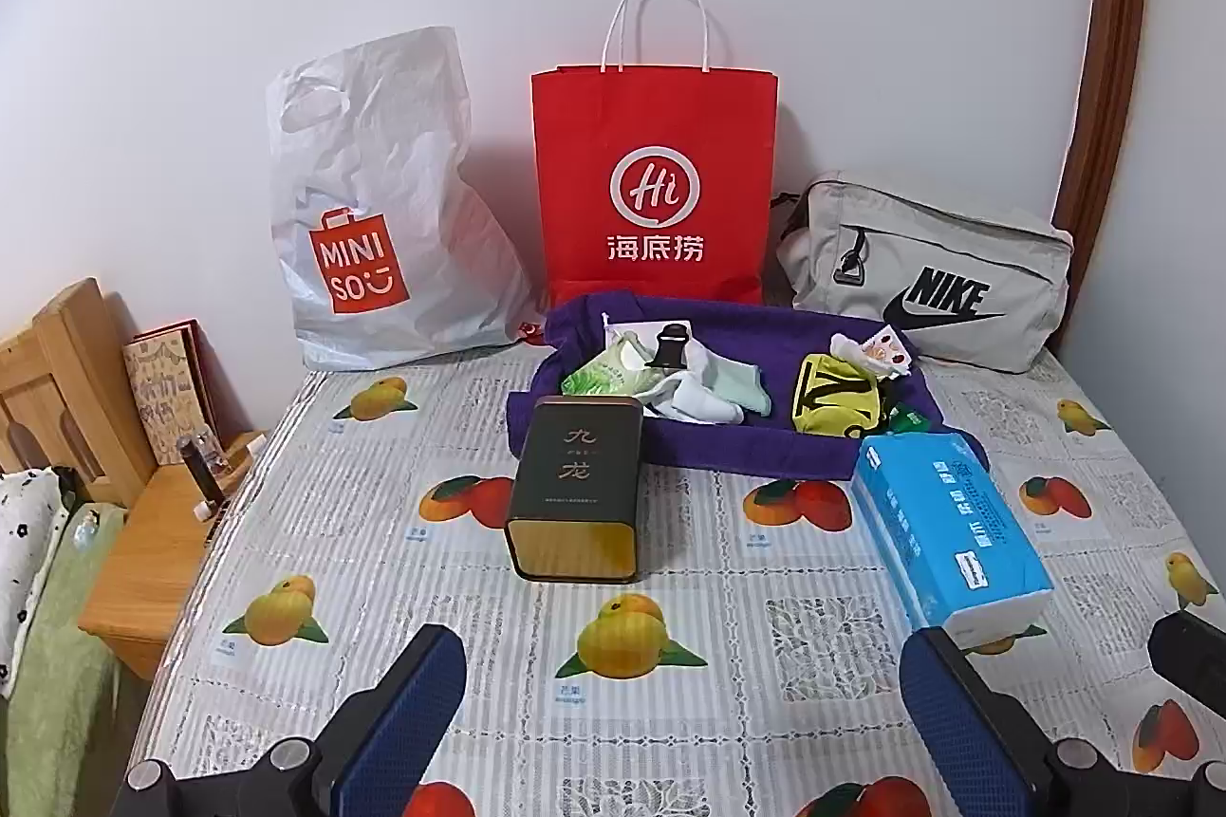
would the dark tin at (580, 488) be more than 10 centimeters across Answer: no
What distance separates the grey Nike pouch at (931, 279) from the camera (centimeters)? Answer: That's 55 centimeters.
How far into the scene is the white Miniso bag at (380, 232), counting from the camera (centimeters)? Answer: About 42 centimeters from the camera.
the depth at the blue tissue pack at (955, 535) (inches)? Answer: Estimated at 13 inches.
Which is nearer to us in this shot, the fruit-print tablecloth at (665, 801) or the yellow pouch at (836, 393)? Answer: The fruit-print tablecloth is closest.
